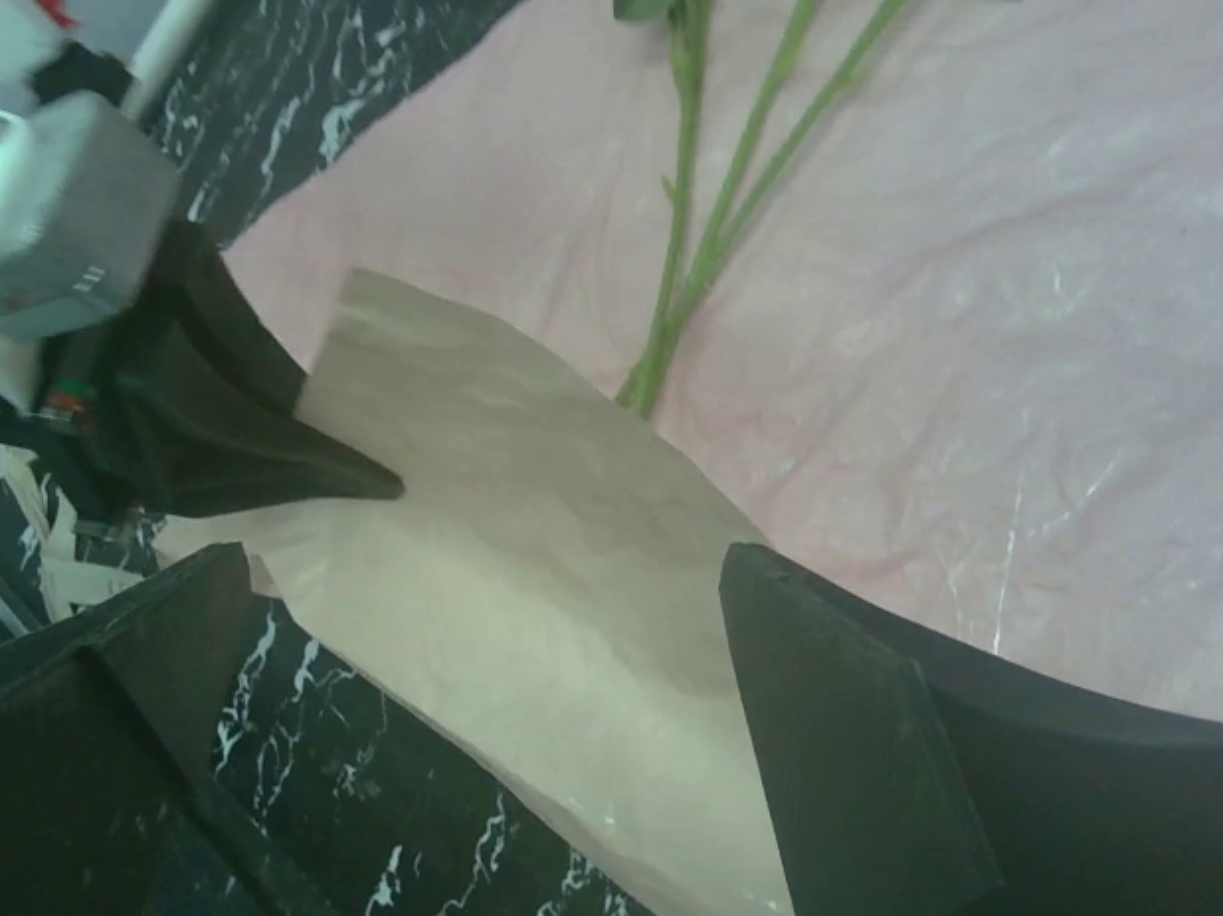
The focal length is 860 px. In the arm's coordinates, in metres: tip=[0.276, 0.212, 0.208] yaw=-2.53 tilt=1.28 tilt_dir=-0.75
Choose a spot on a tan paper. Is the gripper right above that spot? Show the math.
Tan paper: at (513, 594)
Going straight down, the gripper lands at: (694, 622)
Offset right in the picture: about -0.065 m
Offset up in the picture: about 0.017 m
Picture right, in the arm's axes = (cos(yaw), sin(yaw)) = (cos(-2.53), sin(-2.53)) = (-0.819, -0.574)
Picture up, in the arm's axes = (-sin(yaw), cos(yaw)) = (0.574, -0.819)
Move = offset right * picture right + offset up * picture up = -0.065 * (-0.819, -0.574) + 0.017 * (0.574, -0.819) = (0.063, 0.023) m
Target = tip + move = (0.276, 0.212) + (0.063, 0.023) = (0.339, 0.235) m
Distance to move = sqrt(0.063^2 + 0.023^2) = 0.067 m
Lined up (within 0.02 m)? 0.067 >= 0.02, so no
